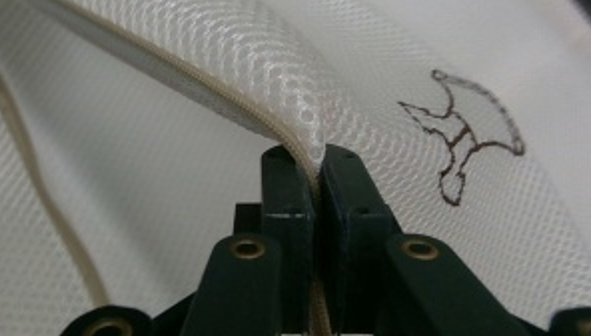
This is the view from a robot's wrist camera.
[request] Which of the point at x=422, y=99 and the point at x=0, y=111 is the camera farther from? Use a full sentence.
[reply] Looking at the point at x=422, y=99 and the point at x=0, y=111, the one further back is the point at x=422, y=99.
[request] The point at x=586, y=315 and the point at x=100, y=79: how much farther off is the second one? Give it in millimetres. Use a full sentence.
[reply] Measured from the camera, the point at x=100, y=79 sits behind the point at x=586, y=315 by 128mm.
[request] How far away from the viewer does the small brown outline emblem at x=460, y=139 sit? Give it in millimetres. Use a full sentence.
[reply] In camera coordinates, the small brown outline emblem at x=460, y=139 has a depth of 249mm.
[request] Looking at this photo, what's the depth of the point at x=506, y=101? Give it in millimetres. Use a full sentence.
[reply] The estimated depth of the point at x=506, y=101 from the camera is 276mm.
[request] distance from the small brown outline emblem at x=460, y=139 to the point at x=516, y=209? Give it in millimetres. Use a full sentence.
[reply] The Euclidean distance from the small brown outline emblem at x=460, y=139 to the point at x=516, y=209 measures 47mm.
